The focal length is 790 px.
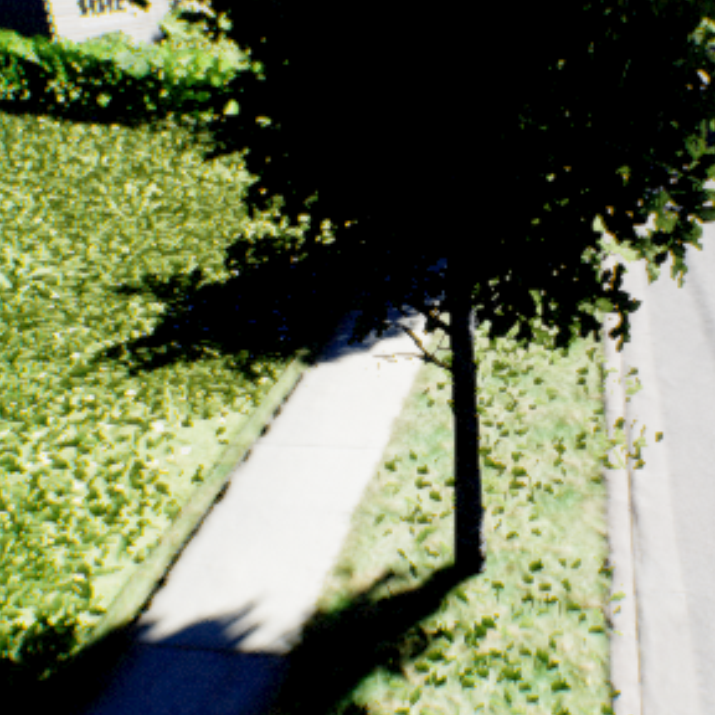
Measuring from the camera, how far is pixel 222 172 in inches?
586

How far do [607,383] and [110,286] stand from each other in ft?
20.5

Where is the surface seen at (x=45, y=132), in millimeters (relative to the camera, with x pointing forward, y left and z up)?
(16549, 5904, 4452)

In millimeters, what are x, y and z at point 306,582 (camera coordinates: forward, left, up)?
(5786, 299, -1539)

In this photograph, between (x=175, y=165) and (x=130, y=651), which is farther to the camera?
(x=175, y=165)

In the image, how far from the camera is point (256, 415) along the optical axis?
784 centimetres

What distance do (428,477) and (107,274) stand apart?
6.11 meters

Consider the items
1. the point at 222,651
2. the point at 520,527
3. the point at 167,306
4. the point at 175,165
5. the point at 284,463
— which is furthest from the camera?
the point at 175,165

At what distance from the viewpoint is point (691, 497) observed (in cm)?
615

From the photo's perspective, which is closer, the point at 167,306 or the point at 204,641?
the point at 204,641

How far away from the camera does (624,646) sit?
15.9ft

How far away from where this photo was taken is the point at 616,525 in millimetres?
5826

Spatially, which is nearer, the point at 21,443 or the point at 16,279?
the point at 21,443

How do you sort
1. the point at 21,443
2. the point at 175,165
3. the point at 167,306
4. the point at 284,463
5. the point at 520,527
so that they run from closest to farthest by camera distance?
the point at 520,527 < the point at 284,463 < the point at 21,443 < the point at 167,306 < the point at 175,165

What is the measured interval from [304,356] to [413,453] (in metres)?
2.38

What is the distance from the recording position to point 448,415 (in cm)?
739

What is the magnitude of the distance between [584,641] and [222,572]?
102 inches

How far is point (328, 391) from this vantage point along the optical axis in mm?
8129

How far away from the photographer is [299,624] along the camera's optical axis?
5454 millimetres

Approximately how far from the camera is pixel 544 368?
803cm

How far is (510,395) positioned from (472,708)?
343 cm

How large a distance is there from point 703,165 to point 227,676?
13.3 ft

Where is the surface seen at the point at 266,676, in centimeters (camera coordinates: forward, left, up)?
(512, 49, -191)
